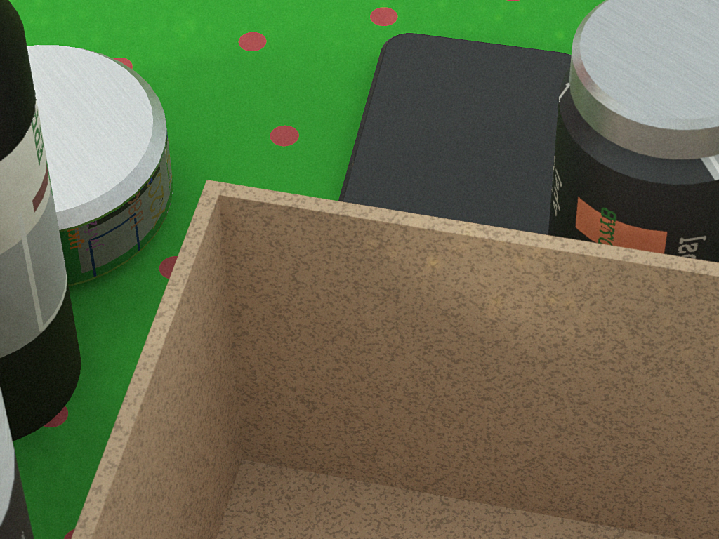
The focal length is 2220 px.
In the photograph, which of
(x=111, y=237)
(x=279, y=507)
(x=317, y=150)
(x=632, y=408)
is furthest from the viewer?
(x=317, y=150)

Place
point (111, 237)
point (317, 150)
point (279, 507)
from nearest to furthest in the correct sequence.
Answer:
point (279, 507) < point (111, 237) < point (317, 150)

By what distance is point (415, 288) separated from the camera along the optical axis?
0.59 m

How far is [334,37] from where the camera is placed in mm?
789

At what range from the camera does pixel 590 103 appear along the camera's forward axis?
1.908 feet

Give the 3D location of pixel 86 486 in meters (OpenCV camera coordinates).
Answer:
(-0.082, 0.065, 0.663)

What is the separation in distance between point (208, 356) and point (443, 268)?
6.9cm

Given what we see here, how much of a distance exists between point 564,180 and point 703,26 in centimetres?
5.7

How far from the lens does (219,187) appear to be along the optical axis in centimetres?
57.8

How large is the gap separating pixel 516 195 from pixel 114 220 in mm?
132

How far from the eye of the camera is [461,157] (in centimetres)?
73.9

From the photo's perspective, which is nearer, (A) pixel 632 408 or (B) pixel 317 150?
(A) pixel 632 408

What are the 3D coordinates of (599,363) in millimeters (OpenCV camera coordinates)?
(64, 25, 593)

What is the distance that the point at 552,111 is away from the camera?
0.75m

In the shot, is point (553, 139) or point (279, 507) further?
point (553, 139)

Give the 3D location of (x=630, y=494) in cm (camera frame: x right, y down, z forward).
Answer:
(7.8, 6.4, 63.4)

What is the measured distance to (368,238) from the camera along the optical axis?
0.58 m

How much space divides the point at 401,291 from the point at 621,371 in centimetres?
6.3

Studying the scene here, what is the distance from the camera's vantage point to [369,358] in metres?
0.61

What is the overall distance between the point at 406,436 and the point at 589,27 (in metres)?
0.13

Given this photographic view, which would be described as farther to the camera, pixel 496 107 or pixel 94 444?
pixel 496 107

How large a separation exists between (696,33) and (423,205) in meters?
0.16

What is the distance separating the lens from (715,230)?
0.60 m
